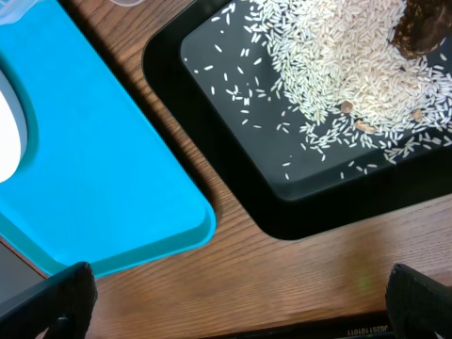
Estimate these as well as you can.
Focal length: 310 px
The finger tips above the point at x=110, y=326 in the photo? yes
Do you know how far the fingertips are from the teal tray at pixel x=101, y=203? 29.0 centimeters
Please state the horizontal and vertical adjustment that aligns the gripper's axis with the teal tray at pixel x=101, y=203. left: 15.6 centimeters / down: 10.7 centimeters
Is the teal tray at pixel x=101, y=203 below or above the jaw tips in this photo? above
